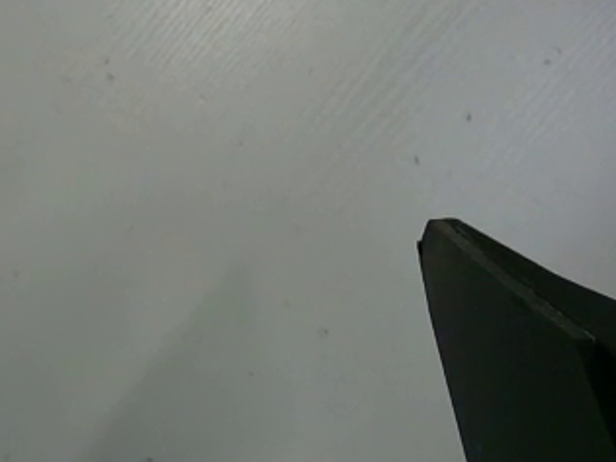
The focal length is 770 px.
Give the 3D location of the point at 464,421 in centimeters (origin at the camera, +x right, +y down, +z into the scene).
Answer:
(2.6, 3.2, 13.5)

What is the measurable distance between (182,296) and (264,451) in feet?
0.252

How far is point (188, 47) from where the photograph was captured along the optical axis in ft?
1.030

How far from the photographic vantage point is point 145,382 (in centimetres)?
32.6

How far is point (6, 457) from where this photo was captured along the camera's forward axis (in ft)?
1.039

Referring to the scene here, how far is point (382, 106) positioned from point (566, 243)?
106 millimetres

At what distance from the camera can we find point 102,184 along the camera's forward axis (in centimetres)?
31.2

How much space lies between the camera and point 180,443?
0.333 m

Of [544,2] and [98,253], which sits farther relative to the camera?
[544,2]

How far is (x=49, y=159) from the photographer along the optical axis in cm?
30.6

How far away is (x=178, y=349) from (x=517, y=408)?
0.770 feet

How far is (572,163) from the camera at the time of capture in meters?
0.360

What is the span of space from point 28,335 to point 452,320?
8.89 inches

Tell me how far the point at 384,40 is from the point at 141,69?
0.348ft

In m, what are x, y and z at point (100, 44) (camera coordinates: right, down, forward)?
(-0.086, -0.077, 0.305)

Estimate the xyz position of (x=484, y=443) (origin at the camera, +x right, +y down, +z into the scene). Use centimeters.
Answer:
(2.7, 3.2, 12.5)

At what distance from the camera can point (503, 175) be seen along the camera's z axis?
353mm

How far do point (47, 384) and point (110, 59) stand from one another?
13.8cm

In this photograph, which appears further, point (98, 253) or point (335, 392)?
point (335, 392)

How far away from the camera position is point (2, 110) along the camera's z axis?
299mm

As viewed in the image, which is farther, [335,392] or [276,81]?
[335,392]
